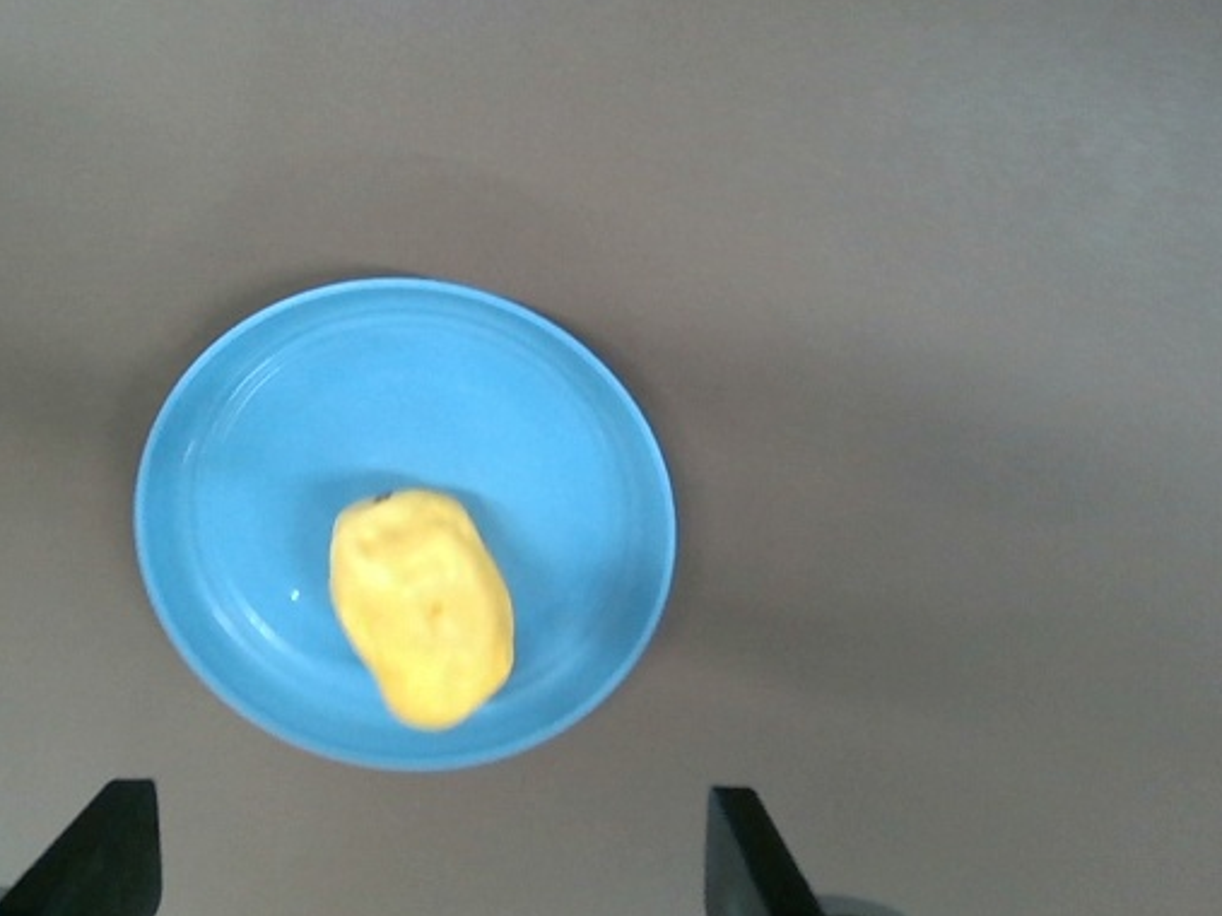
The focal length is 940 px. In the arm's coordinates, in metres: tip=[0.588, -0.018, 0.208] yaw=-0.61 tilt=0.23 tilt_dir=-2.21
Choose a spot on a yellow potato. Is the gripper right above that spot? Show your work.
Yellow potato: pixel (418, 594)
Where the gripper would land: (469, 449)
Offset right in the picture ~ -0.017 m
Offset up in the picture ~ -0.038 m
Picture right, in the arm's axes = (cos(yaw), sin(yaw)) = (cos(-0.61), sin(-0.61)) = (0.820, -0.573)
Picture up, in the arm's axes = (-sin(yaw), cos(yaw)) = (0.573, 0.820)
Move = offset right * picture right + offset up * picture up = -0.017 * (0.820, -0.573) + (-0.038) * (0.573, 0.820) = (-0.036, -0.021) m
New position = tip + move = (0.588, -0.018) + (-0.036, -0.021) = (0.552, -0.039) m
Distance to move = sqrt((-0.036)**2 + (-0.021)**2) = 0.042 m
Lined up (within 0.02 m)? 0.042 >= 0.02, so no
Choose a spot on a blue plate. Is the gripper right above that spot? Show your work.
Blue plate: pixel (355, 391)
Where the gripper would land: (469, 449)
Offset right in the picture ~ -0.041 m
Offset up in the picture ~ 0.022 m
Picture right, in the arm's axes = (cos(yaw), sin(yaw)) = (cos(-0.61), sin(-0.61)) = (0.820, -0.573)
Picture up, in the arm's axes = (-sin(yaw), cos(yaw)) = (0.573, 0.820)
Move = offset right * picture right + offset up * picture up = -0.041 * (0.820, -0.573) + 0.022 * (0.573, 0.820) = (-0.021, 0.042) m
New position = tip + move = (0.588, -0.018) + (-0.021, 0.042) = (0.567, 0.024) m
Distance to move = sqrt((-0.021)**2 + 0.042**2) = 0.047 m
Lined up (within 0.02 m)? 0.047 >= 0.02, so no
